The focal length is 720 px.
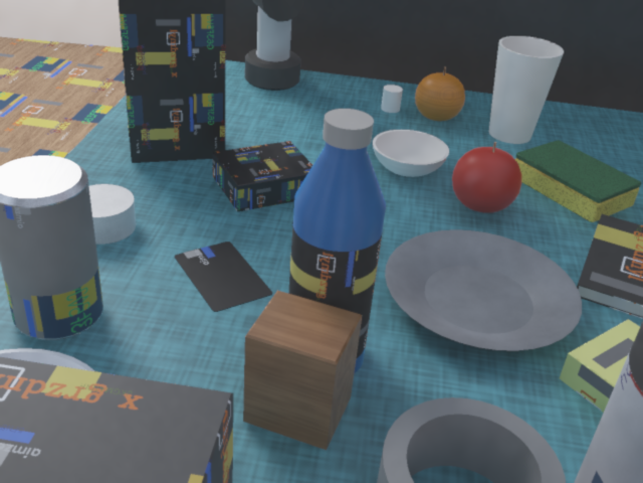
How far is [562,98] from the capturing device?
1113mm

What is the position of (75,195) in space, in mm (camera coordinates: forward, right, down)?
(482, -164, -30)

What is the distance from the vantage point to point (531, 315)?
59.5 centimetres

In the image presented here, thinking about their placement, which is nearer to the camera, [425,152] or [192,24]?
[192,24]

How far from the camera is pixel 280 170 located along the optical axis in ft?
2.340

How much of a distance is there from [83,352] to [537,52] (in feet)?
2.065

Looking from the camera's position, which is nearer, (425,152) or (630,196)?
(630,196)

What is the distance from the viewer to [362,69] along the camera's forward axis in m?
1.134

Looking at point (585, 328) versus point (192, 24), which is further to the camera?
point (192, 24)

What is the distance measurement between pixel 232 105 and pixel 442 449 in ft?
1.884

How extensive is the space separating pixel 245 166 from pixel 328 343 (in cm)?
31.8

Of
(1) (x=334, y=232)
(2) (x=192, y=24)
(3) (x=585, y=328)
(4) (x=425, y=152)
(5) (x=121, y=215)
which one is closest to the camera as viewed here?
(1) (x=334, y=232)

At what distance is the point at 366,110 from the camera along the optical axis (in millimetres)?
925

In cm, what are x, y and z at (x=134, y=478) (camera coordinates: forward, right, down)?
(24.6, -6.4, 8.1)

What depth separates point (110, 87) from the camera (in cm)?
270.9

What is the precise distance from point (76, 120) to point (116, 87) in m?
0.312

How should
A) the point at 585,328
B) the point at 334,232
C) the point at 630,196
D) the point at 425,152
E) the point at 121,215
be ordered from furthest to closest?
the point at 425,152, the point at 630,196, the point at 121,215, the point at 585,328, the point at 334,232

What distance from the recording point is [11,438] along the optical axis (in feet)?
0.840

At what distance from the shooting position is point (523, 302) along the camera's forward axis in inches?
23.96

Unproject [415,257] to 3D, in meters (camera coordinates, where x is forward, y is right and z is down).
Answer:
(0.636, 0.083, 0.014)

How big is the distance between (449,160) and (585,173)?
0.148 metres

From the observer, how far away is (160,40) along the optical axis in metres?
0.699

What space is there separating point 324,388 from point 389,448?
0.176ft
